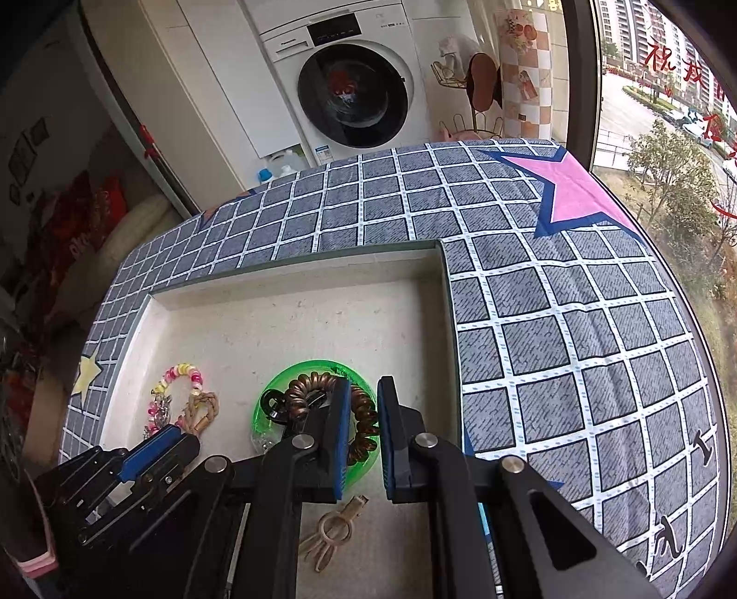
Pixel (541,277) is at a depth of 169 mm.
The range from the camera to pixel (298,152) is 1250 mm.
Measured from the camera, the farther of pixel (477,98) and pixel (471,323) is pixel (477,98).
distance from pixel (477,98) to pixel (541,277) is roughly 985 mm
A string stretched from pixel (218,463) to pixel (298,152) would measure 1450 mm.
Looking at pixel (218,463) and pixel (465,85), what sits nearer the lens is pixel (218,463).
